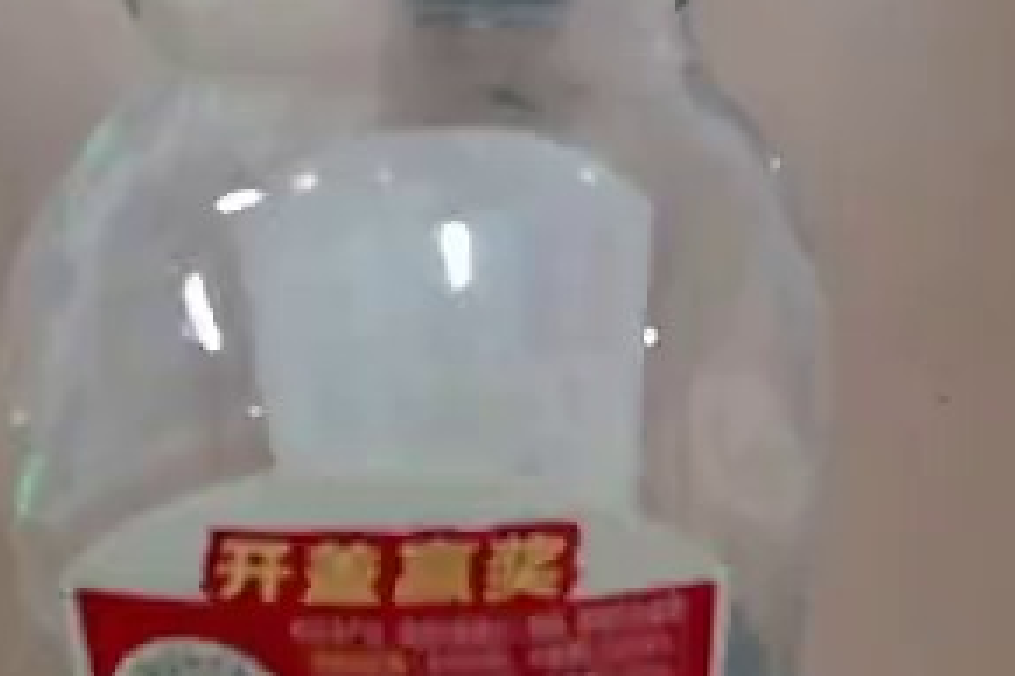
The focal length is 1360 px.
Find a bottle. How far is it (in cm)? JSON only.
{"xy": [414, 316], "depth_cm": 9.7}
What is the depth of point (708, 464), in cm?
10.1
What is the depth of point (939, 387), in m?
0.335
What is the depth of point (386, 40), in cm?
10.3
